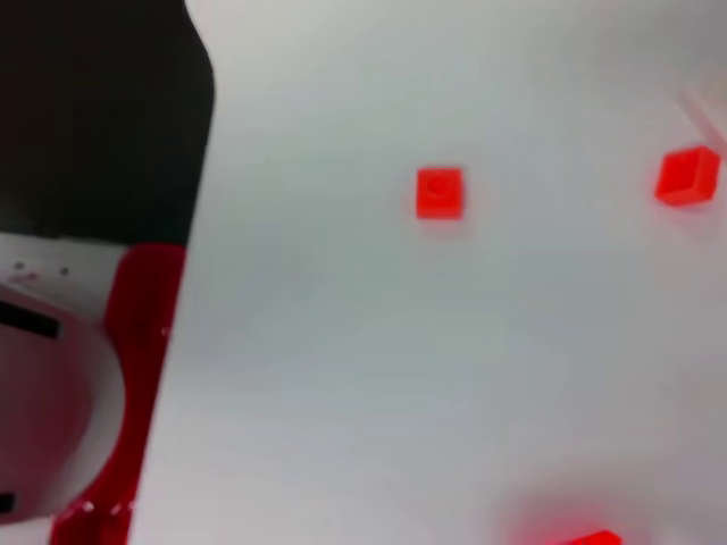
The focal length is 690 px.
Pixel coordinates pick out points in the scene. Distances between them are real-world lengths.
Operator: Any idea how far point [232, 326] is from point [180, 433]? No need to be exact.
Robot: 40 mm
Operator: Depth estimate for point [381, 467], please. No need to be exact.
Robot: 226 mm
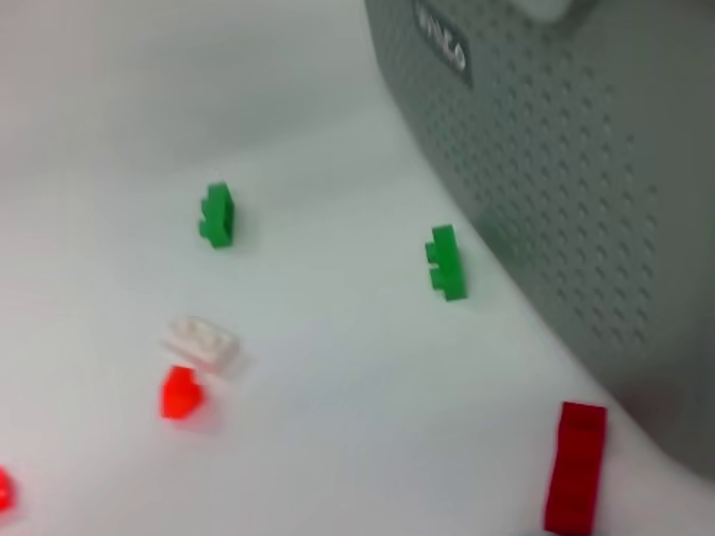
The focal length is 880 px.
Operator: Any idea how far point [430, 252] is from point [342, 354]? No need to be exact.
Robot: 59 mm
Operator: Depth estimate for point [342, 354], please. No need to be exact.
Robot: 361 mm
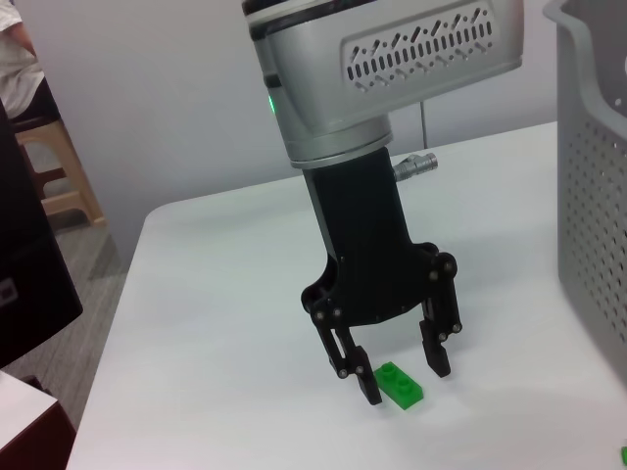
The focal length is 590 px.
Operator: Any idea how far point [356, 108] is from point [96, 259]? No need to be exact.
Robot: 2002 mm
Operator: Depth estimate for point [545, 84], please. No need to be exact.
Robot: 668 mm
